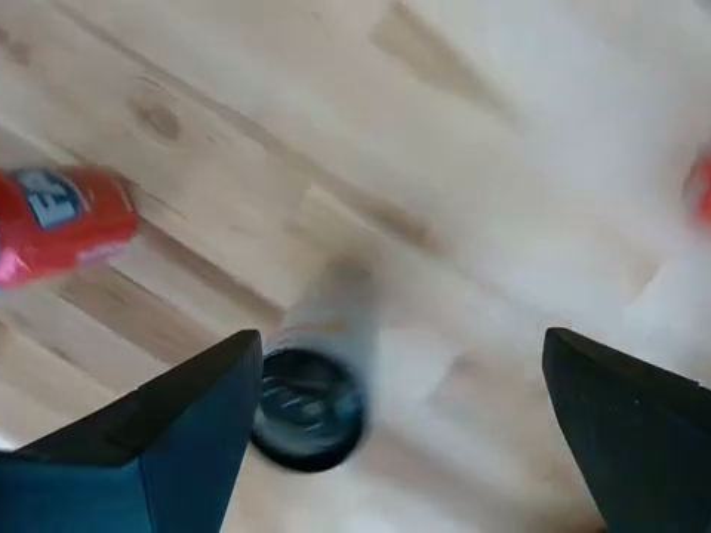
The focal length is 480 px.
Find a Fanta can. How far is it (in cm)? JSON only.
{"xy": [11, 228], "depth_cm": 22.6}
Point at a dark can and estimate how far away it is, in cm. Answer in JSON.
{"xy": [316, 391], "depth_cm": 20.0}
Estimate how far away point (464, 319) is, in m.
0.338
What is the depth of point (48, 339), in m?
0.364
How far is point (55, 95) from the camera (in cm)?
32.6
